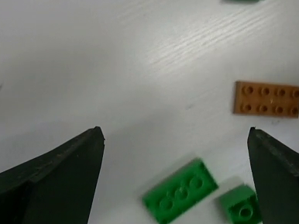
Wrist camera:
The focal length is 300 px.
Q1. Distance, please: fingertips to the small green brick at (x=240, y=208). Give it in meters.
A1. 0.155 metres

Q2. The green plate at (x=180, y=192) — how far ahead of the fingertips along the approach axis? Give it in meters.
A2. 0.028 metres

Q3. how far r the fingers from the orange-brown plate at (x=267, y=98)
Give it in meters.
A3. 0.154 metres

